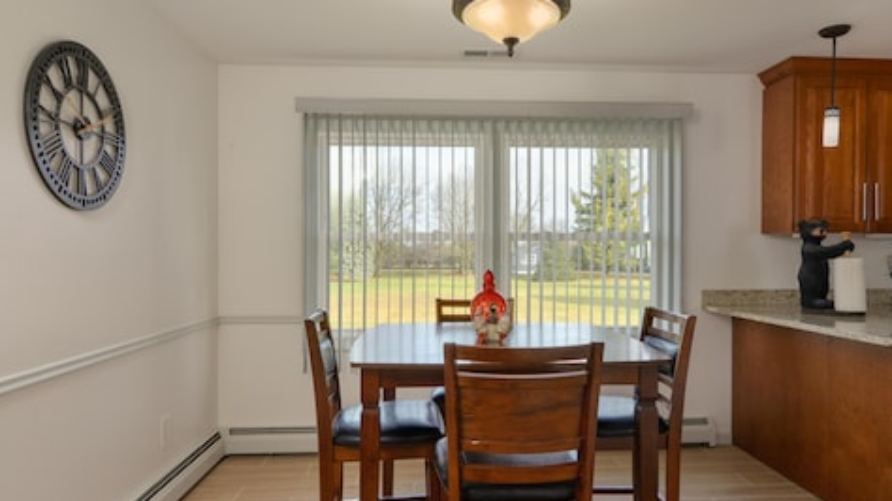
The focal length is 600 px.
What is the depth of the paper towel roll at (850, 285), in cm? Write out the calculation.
Edges: (847, 256), (849, 314)
Actual size ≈ 29.3 cm
Size in the image = √((849 − 847)² + (314 − 256)²) = 58 px
Depth = focal length × actual size ÷ size in the image = 600 × 29.3 ÷ 58 = 303.1 cm
